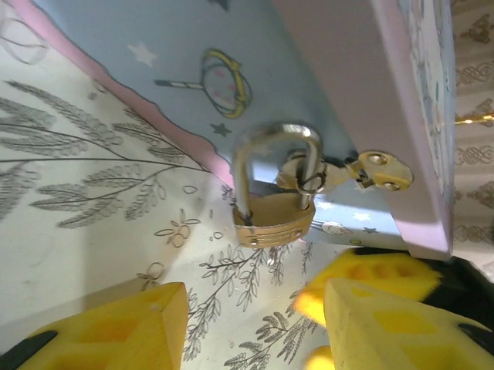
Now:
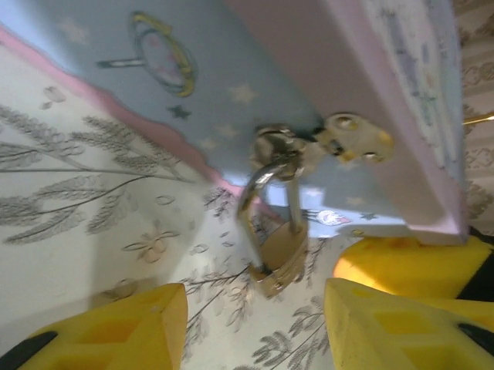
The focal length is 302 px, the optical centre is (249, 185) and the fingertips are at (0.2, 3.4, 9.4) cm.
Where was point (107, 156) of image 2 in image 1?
[143, 146]
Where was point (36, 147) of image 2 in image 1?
[85, 136]
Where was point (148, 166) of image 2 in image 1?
[177, 157]
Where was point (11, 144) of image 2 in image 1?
[64, 133]
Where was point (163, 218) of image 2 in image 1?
[187, 206]
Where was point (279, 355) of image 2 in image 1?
[278, 333]
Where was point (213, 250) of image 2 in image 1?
[228, 236]
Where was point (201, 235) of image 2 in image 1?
[219, 223]
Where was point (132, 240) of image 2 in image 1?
[162, 226]
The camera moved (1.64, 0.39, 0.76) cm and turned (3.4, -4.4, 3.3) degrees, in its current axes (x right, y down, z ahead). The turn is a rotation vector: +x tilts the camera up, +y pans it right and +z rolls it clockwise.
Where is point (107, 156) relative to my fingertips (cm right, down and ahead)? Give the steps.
In image 1: (143, 146)
Lens distortion: small
Corrected for the turn = (143, 146) rotated by (-3.4, 4.4, -3.3) degrees = (167, 170)
Disparity in x = 167 - 107 = 60 px
Pixels from centre = 167 - 249 = -82 px
Depth = (focal length * move right - pixels from centre * move ahead) / disparity = (302 * 1.64 - (-82) * 0.76) / 60 = (495.28 - (-62.32)) / 60 = 557.6 / 60 = 9.3 cm
Right of the camera = (x - centre x) * depth / focal length = (107 - 249) * 9.3 / 302 = -4.4 cm
Down from the camera = (y - centre y) * depth / focal length = (156 - 185) * 9.3 / 302 = -0.9 cm
Offset = (right, down, depth) - fingertips = (-4.4, -0.9, 9.3) - (0.2, 3.4, 9.4) = (-4.6, -4.3, -0.1) cm
Between the fingers? no
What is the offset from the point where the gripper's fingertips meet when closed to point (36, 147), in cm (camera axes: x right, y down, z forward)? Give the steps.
In image 1: (85, 136)
Lens distortion: small
Corrected for the turn = (85, 136) rotated by (-3.4, 4.4, -3.3) degrees = (113, 164)
Disparity in x = 113 - 36 = 77 px
Pixels from centre = 113 - 249 = -136 px
Depth = (focal length * move right - pixels from centre * move ahead) / disparity = (302 * 1.64 - (-136) * 0.76) / 77 = (495.28 - (-103.36)) / 77 = 598.64 / 77 = 7.8 cm
Right of the camera = (x - centre x) * depth / focal length = (36 - 249) * 7.8 / 302 = -5.5 cm
Down from the camera = (y - centre y) * depth / focal length = (147 - 185) * 7.8 / 302 = -1.0 cm
Offset = (right, down, depth) - fingertips = (-5.5, -1.0, 7.8) - (0.2, 3.4, 9.4) = (-5.7, -4.4, -1.6) cm
Between the fingers? no
